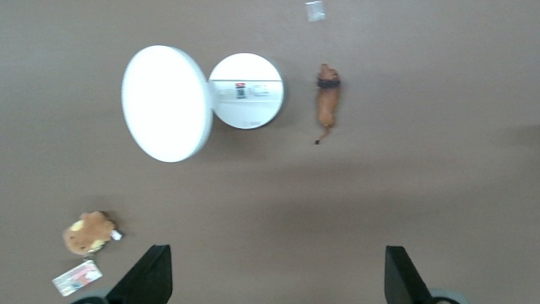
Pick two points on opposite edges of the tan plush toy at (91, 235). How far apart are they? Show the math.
Real span ~ 6.4 cm
Edges: (81, 216), (98, 249)
Span in the image = sqrt((98 - 81)**2 + (249 - 216)**2) = 37 px
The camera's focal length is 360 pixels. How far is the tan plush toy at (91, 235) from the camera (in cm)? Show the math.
Depth = focal length * real span / span in the image = 360 * 6.4 / 37 = 62.3 cm
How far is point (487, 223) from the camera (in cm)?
58.3
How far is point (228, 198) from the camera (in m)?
0.61
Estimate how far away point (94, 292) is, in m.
0.66
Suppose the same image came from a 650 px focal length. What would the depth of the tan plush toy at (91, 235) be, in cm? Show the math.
Depth = focal length * real span / span in the image = 650 * 6.4 / 37 = 112.4 cm
